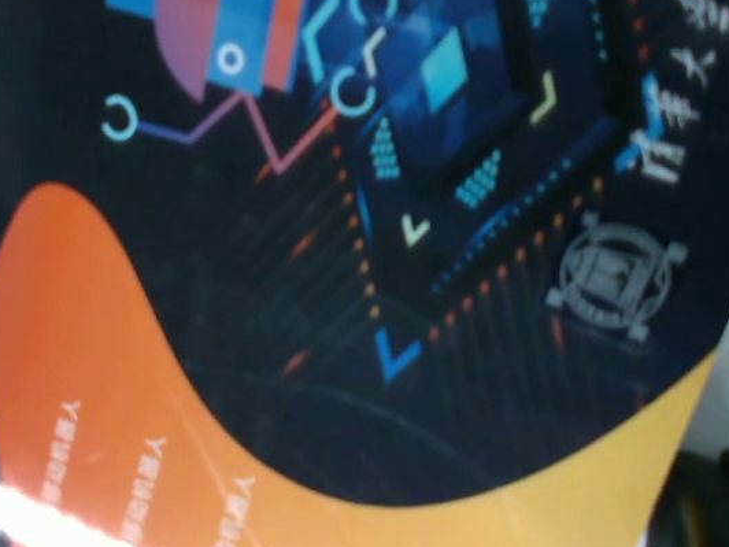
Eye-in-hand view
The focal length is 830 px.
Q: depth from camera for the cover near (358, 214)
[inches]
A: It's roughly 4.1 in from the lens.
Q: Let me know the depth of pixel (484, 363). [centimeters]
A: I'd say 10.6 cm.
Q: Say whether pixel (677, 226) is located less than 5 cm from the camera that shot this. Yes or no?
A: No
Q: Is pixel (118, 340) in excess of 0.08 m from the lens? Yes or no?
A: Yes
